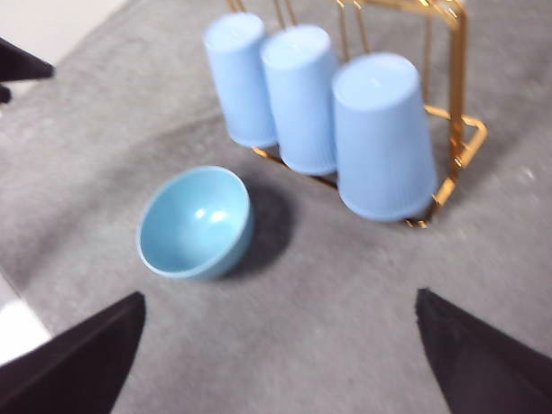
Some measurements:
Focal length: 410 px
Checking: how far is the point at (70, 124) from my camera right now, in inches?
26.4 in

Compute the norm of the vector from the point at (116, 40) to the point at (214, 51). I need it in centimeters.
51.0 cm

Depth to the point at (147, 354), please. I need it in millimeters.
394 mm

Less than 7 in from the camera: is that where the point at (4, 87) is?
No

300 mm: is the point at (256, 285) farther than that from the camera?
Yes

